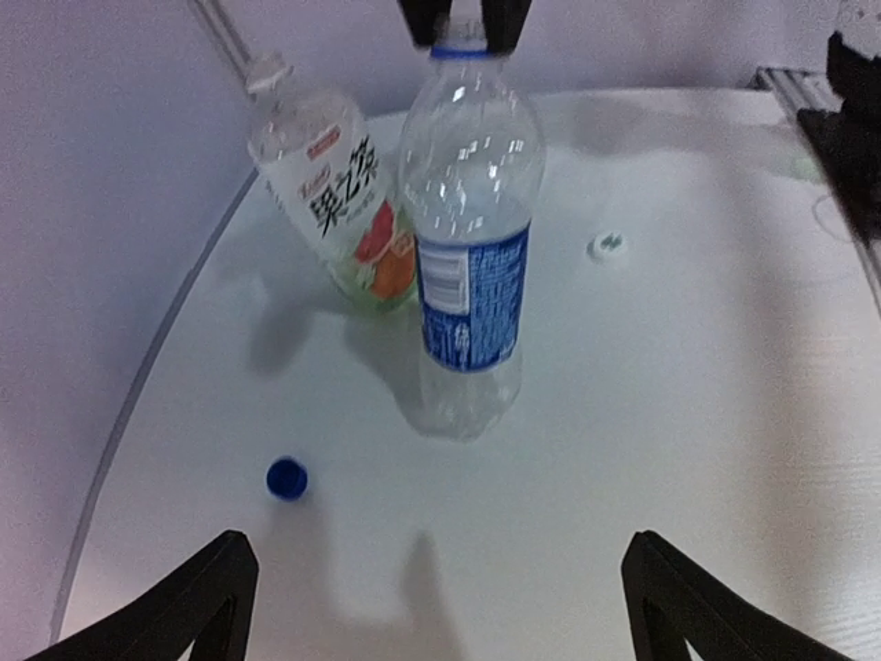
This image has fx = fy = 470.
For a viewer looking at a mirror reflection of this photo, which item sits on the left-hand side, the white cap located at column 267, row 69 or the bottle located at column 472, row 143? the bottle
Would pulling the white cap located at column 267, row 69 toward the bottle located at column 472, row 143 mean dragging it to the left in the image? no
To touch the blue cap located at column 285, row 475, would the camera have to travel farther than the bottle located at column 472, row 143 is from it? yes
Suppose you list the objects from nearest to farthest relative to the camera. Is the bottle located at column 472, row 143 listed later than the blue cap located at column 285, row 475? no
